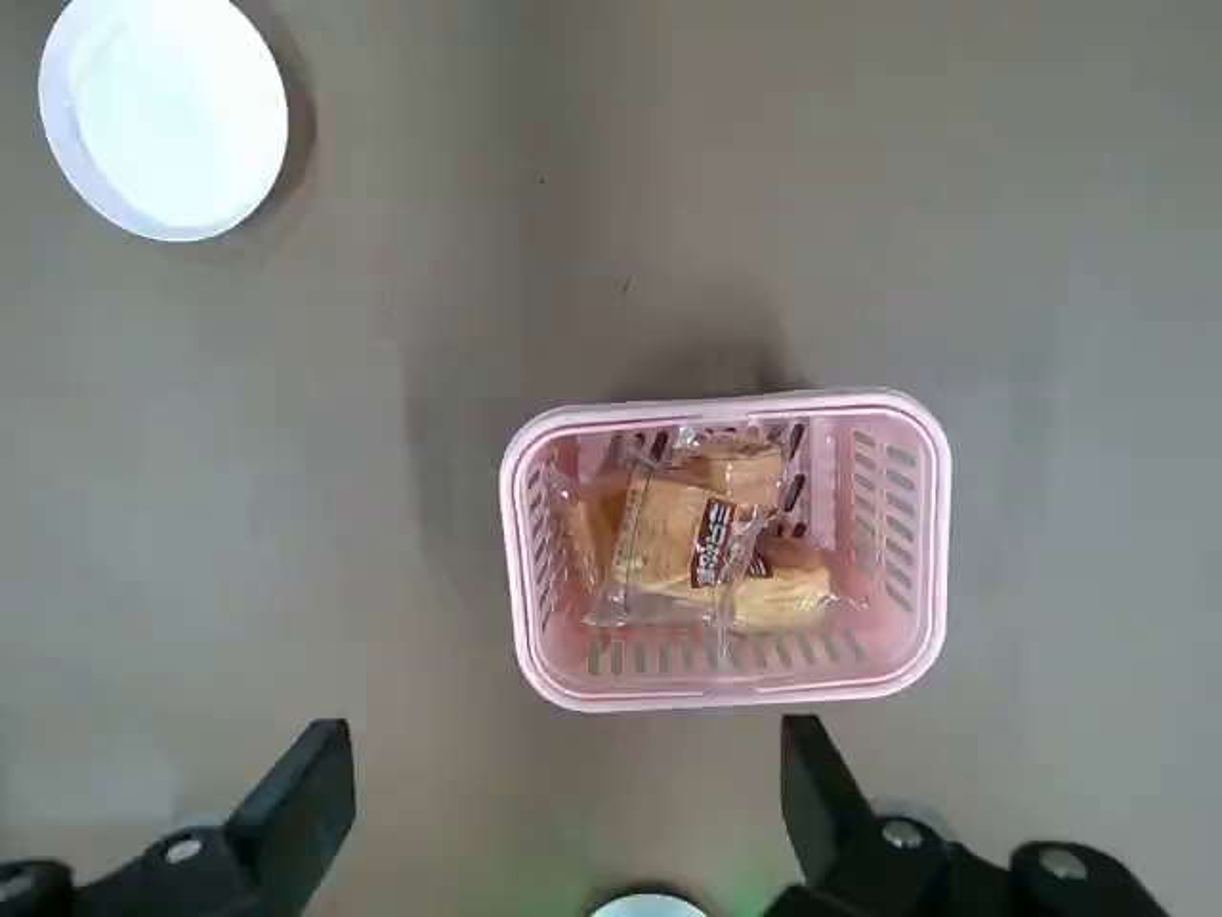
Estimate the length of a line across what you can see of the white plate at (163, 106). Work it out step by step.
Real size ≈ 18.6 cm
Edges: (42, 120), (287, 120)
Size in pixels = 287 - 42 = 245 px
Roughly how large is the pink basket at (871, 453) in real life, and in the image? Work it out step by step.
Real size ≈ 26.7 cm
Edges: (508, 562), (948, 539)
Size in pixels = sqrt((948 - 508)^2 + (562 - 539)^2) = 441 px
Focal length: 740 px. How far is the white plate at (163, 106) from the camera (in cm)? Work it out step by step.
Distance from the camera = focal length * real size / size in pixels = 740 * 18.6 / 245 = 56.2 cm
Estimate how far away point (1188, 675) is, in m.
0.62
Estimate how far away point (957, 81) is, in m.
0.54
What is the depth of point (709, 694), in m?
0.46
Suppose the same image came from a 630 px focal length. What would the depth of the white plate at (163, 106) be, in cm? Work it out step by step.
Distance from the camera = focal length * real size / size in pixels = 630 * 18.6 / 245 = 47.8 cm
